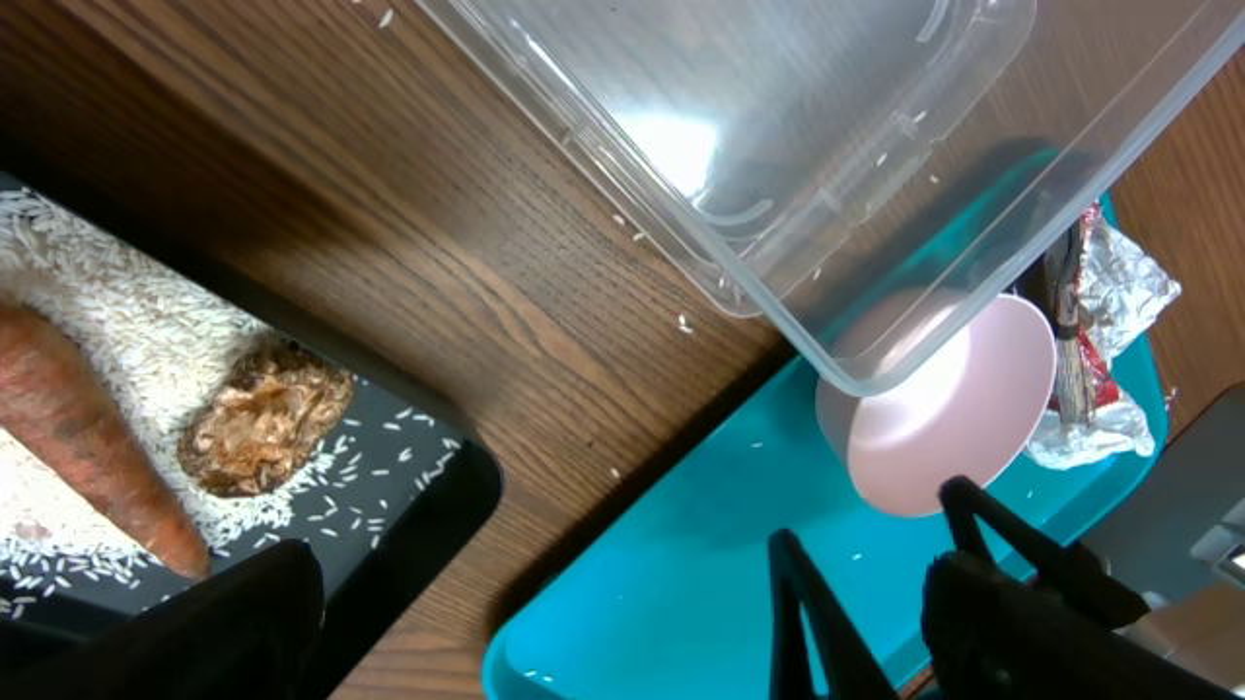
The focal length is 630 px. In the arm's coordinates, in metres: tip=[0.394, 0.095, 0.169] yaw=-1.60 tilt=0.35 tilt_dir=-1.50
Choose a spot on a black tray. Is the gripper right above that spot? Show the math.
Black tray: at (378, 580)
Where the gripper would land: (470, 265)
Offset right in the image ~ -0.053 m
Offset up in the image ~ -0.134 m
Image right, in the arm's axes = (cos(yaw), sin(yaw)) = (cos(-1.60), sin(-1.60)) = (-0.029, -1.000)
Image up, in the arm's axes = (-sin(yaw), cos(yaw)) = (1.000, -0.029)
Move = offset right * image right + offset up * image up = -0.053 * (-0.029, -1.000) + (-0.134) * (1.000, -0.029) = (-0.132, 0.057) m
Goal = tip + move = (0.394, 0.095) + (-0.132, 0.057) = (0.262, 0.152) m
Distance to move = sqrt((-0.132)**2 + 0.057**2) = 0.144 m
Lined up (within 0.02 m)? 0.144 >= 0.02, so no
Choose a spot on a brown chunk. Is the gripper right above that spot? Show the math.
Brown chunk: at (275, 411)
Where the gripper would land: (470, 265)
Offset right in the image ~ -0.073 m
Offset up in the image ~ -0.038 m
Image right, in the arm's axes = (cos(yaw), sin(yaw)) = (cos(-1.60), sin(-1.60)) = (-0.029, -1.000)
Image up, in the arm's axes = (-sin(yaw), cos(yaw)) = (1.000, -0.029)
Move = offset right * image right + offset up * image up = -0.073 * (-0.029, -1.000) + (-0.038) * (1.000, -0.029) = (-0.036, 0.074) m
Goal = tip + move = (0.394, 0.095) + (-0.036, 0.074) = (0.358, 0.169) m
Distance to move = sqrt((-0.036)**2 + 0.074**2) = 0.082 m
Lined up (within 0.02 m)? 0.082 >= 0.02, so no
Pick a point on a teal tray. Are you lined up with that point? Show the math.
Teal tray: at (646, 625)
Where the gripper would land: (470, 265)
Offset right in the image ~ 0.079 m
Offset up in the image ~ -0.219 m
Image right, in the arm's axes = (cos(yaw), sin(yaw)) = (cos(-1.60), sin(-1.60)) = (-0.029, -1.000)
Image up, in the arm's axes = (-sin(yaw), cos(yaw)) = (1.000, -0.029)
Move = offset right * image right + offset up * image up = 0.079 * (-0.029, -1.000) + (-0.219) * (1.000, -0.029) = (-0.221, -0.073) m
Goal = tip + move = (0.394, 0.095) + (-0.221, -0.073) = (0.173, 0.022) m
Distance to move = sqrt((-0.221)**2 + (-0.073)**2) = 0.233 m
Lined up (within 0.02 m)? 0.233 >= 0.02, so no
